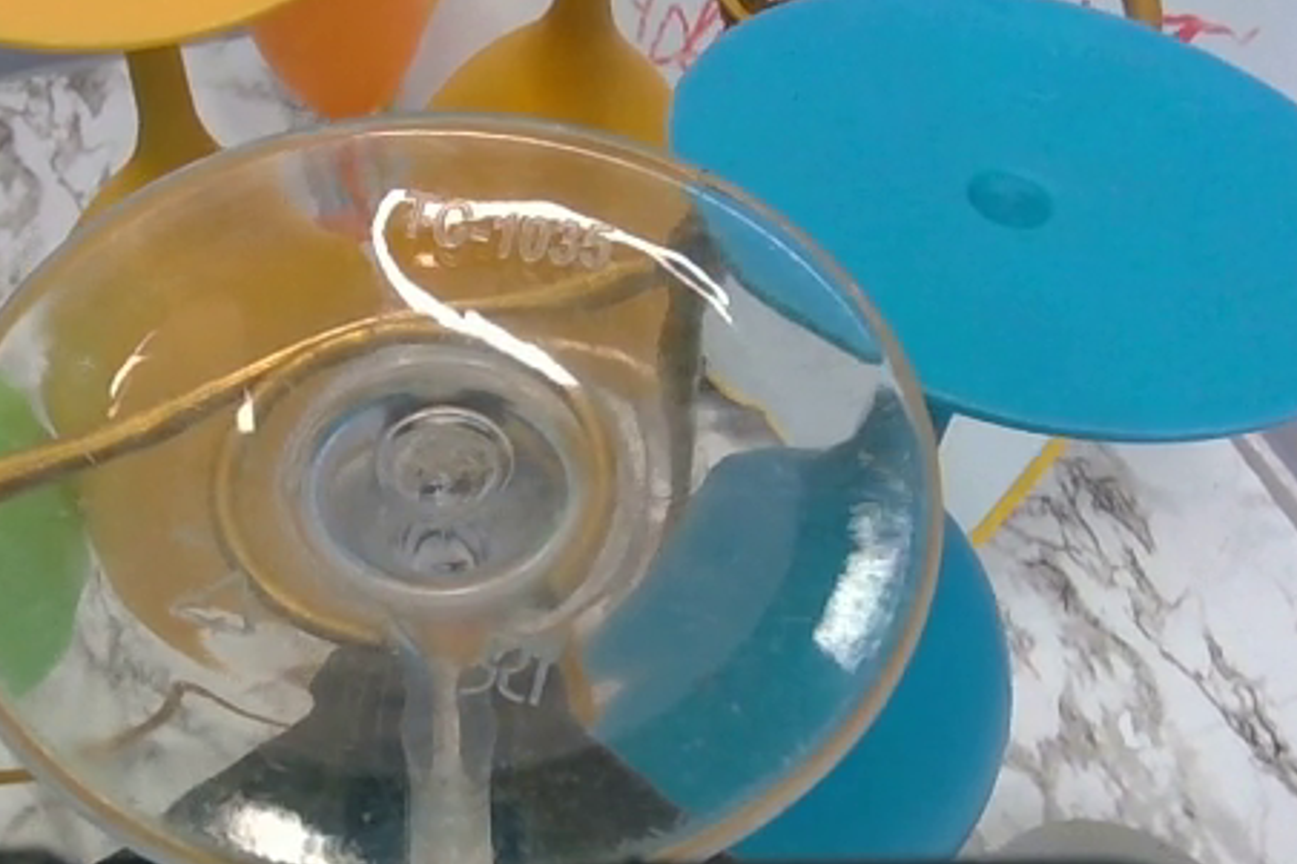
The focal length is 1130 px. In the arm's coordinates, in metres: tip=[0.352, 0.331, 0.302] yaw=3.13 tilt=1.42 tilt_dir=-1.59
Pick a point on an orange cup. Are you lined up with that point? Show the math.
Orange cup: at (340, 44)
Where the gripper would land, going straight down: (455, 658)
Error right in the picture ≈ -0.051 m
Error up in the picture ≈ 0.368 m
Picture right, in the arm's axes = (cos(yaw), sin(yaw)) = (cos(3.13), sin(3.13)) = (-1.000, 0.012)
Picture up, in the arm's axes = (-sin(yaw), cos(yaw)) = (-0.012, -1.000)
Move = error right × picture right + error up × picture up = -0.051 × (-1.000, 0.012) + 0.368 × (-0.012, -1.000) = (0.047, -0.369) m
Target = tip + move = (0.352, 0.331) + (0.047, -0.369) = (0.399, -0.038) m
Distance to move = √(0.047² + (-0.369)²) = 0.372 m
Lined up (within 0.02 m)? 0.372 ≥ 0.02, so no
